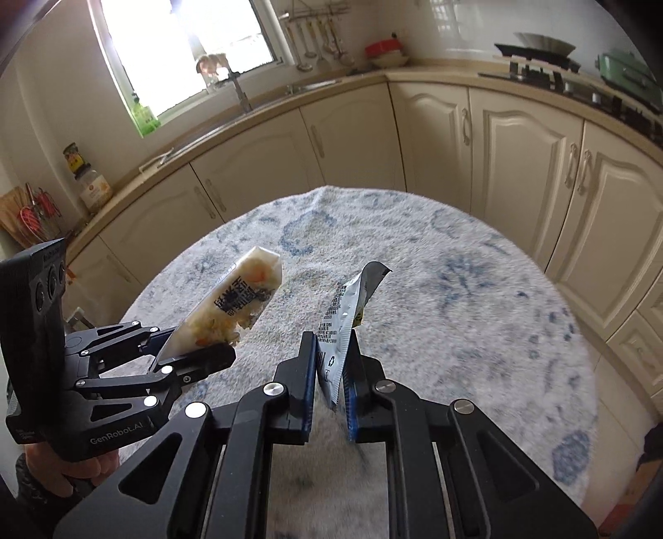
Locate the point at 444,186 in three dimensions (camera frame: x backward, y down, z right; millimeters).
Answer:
(-969, -367, 508)

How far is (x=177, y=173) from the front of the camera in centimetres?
70.4

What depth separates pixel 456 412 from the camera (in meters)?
0.064

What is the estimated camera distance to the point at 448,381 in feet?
0.472

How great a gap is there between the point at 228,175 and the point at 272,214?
0.581 metres

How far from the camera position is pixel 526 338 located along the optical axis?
0.139 m

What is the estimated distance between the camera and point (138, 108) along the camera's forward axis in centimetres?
84.1

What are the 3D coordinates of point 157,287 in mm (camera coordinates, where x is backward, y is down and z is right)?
(-327, 23, -254)

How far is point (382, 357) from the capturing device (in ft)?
0.563

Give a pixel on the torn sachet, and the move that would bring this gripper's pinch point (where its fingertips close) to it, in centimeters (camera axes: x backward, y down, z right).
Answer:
(344, 319), offset (3.0, -1.8, 0.6)

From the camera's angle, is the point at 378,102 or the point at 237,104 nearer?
the point at 378,102

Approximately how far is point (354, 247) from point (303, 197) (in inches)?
5.70

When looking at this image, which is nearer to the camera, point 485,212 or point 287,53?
point 485,212

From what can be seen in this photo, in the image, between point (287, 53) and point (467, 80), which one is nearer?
point (467, 80)

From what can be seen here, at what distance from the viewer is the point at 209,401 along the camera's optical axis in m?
0.182

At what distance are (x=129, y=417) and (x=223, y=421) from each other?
79 mm

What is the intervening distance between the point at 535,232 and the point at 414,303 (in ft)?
2.694

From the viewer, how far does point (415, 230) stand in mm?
248
